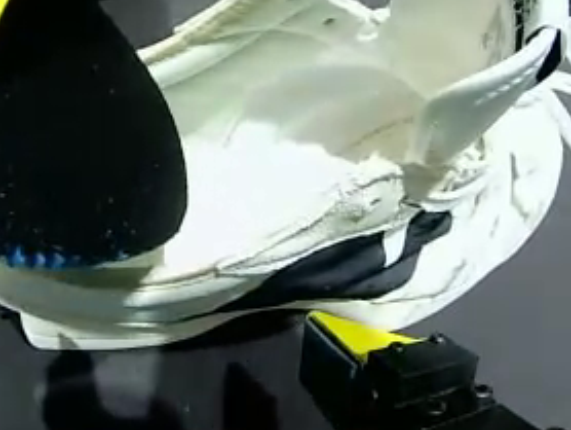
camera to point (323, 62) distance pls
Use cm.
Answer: ~15 cm
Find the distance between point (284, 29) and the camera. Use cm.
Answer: ~13 cm
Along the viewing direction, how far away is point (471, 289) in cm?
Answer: ~22 cm
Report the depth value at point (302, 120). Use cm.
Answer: ~18 cm
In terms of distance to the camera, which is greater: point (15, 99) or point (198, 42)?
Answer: Point (198, 42)
